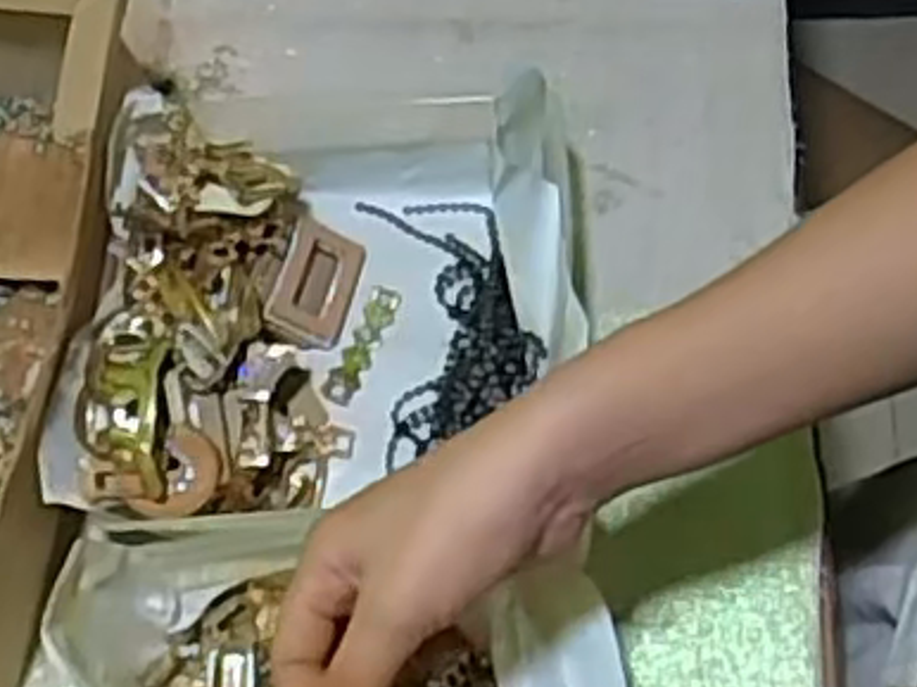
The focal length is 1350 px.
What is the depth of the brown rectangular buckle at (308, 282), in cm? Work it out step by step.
Edges: (336, 232), (291, 342)
Physical size: about 5.5 cm
Size in the image = sqrt((336 - 291)^2 + (342 - 232)^2) = 119 px
Distance = focal length * physical size / size in the image = 1350 * 5.5 / 119 = 62.4 cm
